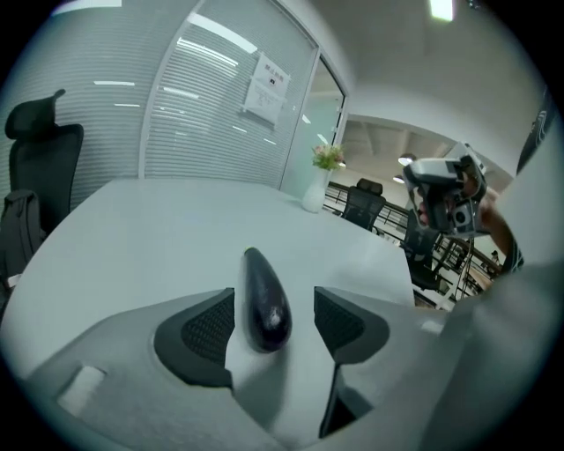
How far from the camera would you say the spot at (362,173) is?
5054 mm.
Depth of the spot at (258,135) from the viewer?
899 mm.
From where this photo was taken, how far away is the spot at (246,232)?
295 mm.
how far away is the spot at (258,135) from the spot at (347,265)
1046 mm.
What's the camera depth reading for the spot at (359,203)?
1623 mm.
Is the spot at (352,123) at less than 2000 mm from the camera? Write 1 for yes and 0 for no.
0
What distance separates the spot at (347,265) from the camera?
269 mm.
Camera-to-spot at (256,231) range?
313 mm.
